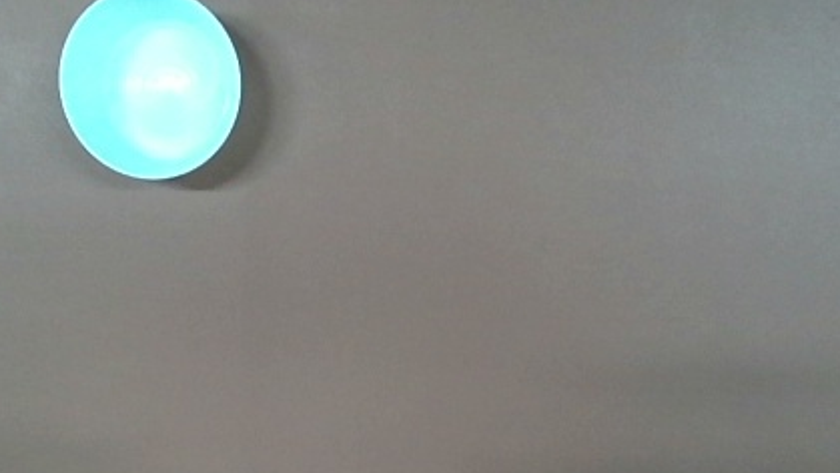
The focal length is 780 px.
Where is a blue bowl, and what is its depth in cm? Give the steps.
Pixel: (149, 85)
Opposite edges: (59, 82), (243, 82)
Apparent size = 243 - 59 = 184 px
Actual size ≈ 12.3 cm
Depth = focal length · actual size / apparent size = 780 · 12.3 / 184 = 52.1 cm
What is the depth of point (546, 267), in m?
0.551
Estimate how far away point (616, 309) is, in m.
0.554
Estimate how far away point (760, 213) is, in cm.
53.3
